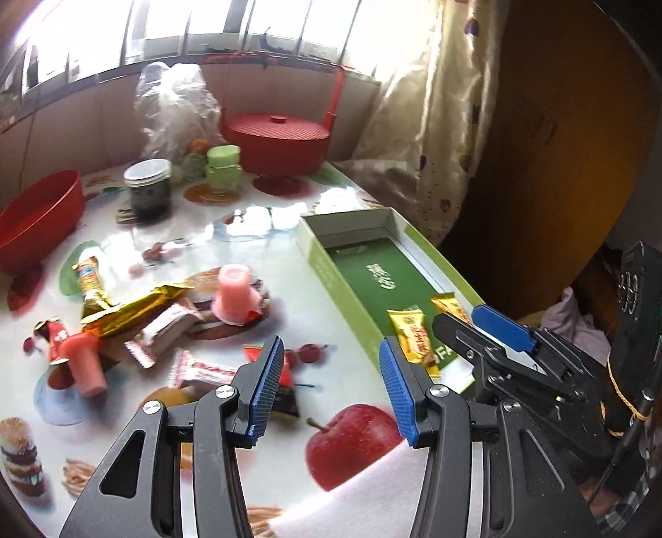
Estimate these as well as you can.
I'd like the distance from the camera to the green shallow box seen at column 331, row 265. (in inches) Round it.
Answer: Its depth is about 10 inches.
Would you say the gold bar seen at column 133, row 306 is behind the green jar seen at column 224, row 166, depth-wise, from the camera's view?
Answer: No.
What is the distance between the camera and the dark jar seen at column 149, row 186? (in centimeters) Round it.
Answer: 26 centimeters.
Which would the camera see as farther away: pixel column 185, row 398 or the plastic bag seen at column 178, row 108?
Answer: The farther one is the plastic bag seen at column 178, row 108.
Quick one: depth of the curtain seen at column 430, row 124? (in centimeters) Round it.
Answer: Roughly 56 centimeters.
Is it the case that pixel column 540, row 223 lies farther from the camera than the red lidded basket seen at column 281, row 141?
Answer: Yes.
